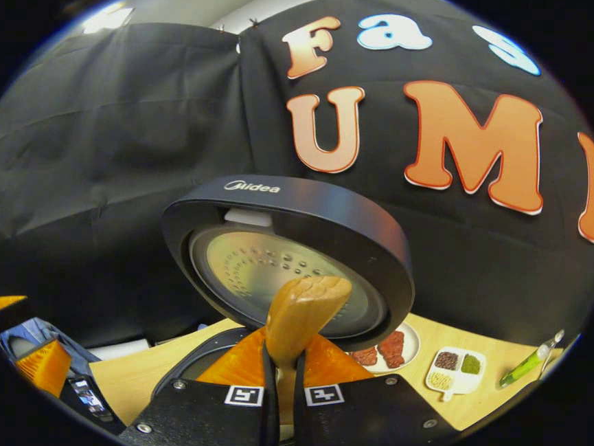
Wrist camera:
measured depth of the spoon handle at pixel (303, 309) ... 8.8 cm
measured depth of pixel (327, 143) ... 64.7 cm
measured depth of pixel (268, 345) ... 9.8 cm
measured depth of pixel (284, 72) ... 66.3 cm
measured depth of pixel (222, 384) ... 6.3 cm
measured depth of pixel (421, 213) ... 50.1 cm
